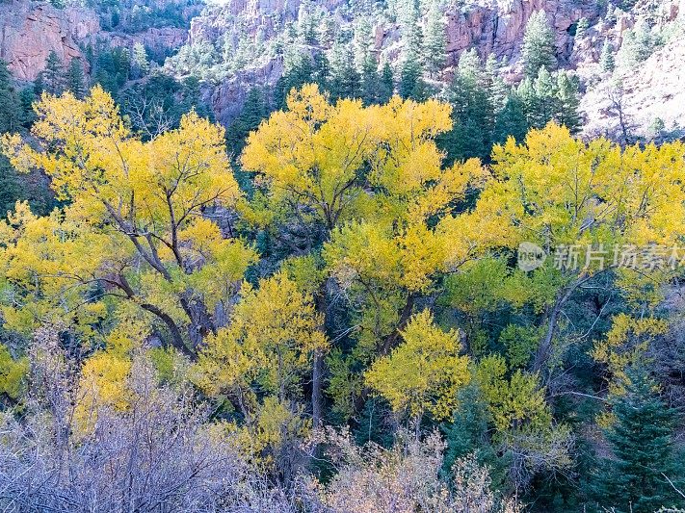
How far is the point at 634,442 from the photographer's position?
10.1m

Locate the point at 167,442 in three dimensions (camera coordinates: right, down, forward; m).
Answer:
(-2.14, 2.27, 5.86)

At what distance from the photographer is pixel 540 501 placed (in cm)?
1285

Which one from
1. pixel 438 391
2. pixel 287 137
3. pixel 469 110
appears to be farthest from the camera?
pixel 469 110

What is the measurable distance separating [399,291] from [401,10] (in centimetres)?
5423

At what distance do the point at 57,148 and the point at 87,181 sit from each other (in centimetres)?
103

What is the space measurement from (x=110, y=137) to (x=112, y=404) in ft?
21.1

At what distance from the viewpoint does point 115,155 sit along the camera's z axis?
11798 mm

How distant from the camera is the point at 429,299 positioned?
14.6m

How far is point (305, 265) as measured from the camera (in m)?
14.1

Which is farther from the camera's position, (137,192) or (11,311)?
(11,311)

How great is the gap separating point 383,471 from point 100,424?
5.34 metres

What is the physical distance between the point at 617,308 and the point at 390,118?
10.6m

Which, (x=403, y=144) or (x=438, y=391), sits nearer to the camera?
(x=438, y=391)

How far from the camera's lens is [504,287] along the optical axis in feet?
42.3

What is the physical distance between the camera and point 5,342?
724 inches

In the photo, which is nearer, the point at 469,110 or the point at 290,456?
the point at 290,456

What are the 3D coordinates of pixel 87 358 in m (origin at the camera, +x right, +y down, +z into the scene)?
(-7.32, 2.93, 13.80)

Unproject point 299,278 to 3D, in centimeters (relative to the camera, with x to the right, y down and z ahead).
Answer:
(-127, 65, 1403)

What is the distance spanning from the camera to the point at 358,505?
274 inches

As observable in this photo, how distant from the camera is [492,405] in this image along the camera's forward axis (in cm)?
1282

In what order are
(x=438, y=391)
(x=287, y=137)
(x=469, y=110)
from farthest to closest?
(x=469, y=110)
(x=287, y=137)
(x=438, y=391)

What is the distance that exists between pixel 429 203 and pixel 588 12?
165ft
